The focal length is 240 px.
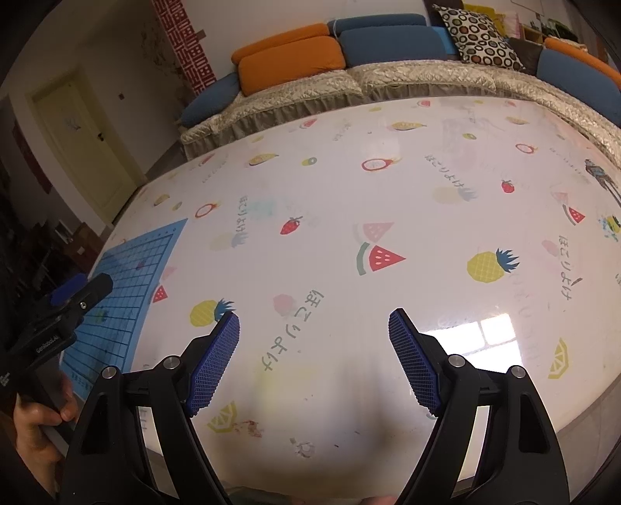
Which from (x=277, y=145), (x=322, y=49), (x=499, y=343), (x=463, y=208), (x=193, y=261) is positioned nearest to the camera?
(x=499, y=343)

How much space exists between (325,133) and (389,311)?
0.38 metres

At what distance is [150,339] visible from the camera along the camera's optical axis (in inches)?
9.21

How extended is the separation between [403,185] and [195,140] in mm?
1270

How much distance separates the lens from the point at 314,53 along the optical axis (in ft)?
3.98

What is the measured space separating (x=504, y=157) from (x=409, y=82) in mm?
881

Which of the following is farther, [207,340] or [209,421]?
[209,421]

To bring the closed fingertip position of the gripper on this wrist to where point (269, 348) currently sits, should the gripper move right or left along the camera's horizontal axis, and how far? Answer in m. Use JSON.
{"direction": "left", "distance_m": 0.040}

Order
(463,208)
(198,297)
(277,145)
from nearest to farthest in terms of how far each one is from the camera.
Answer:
(463,208), (198,297), (277,145)

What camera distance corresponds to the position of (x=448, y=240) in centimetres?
20.7

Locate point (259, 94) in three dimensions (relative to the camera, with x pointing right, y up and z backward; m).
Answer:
(-0.334, 0.971, -1.202)

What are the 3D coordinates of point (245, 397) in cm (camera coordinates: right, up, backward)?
(-5.7, -12.1, -16.8)

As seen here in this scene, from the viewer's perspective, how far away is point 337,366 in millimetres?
168

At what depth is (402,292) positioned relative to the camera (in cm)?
19.1

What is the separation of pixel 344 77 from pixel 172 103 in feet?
10.65

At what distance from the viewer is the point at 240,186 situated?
0.39 m

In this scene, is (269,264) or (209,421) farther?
(269,264)

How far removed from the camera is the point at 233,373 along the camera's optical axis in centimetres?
18.5

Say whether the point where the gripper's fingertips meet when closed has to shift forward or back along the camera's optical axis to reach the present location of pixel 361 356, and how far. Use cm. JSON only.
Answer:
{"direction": "forward", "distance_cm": 3.8}

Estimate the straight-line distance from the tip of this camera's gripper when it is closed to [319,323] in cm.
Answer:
7.0

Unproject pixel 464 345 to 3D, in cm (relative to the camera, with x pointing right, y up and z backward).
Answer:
(11.5, -7.0, -14.6)

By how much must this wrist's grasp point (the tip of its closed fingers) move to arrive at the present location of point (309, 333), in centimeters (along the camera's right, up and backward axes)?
(-0.4, -3.1, -6.3)

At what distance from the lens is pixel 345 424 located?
0.14m

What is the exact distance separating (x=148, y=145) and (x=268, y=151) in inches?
125.84

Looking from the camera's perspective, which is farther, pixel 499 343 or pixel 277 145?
pixel 277 145

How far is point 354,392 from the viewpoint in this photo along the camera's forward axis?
15.1 centimetres

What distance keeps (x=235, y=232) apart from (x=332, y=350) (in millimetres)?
207
